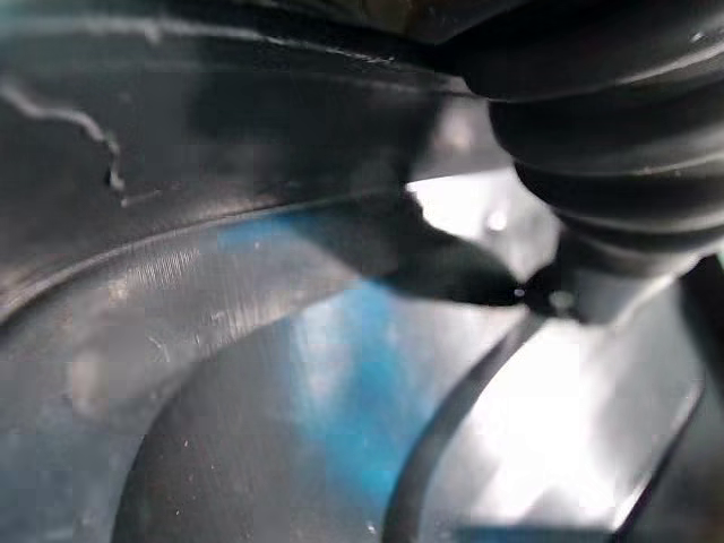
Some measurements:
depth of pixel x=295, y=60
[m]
It's roughly 0.057 m from the lens.
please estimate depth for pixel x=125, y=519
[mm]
Somewhere near 89 mm.
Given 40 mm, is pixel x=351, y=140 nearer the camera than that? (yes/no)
No
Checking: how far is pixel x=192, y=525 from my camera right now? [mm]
I'd say 98 mm.
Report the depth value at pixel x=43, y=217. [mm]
Depth: 66 mm.
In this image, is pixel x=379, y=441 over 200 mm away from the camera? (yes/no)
No
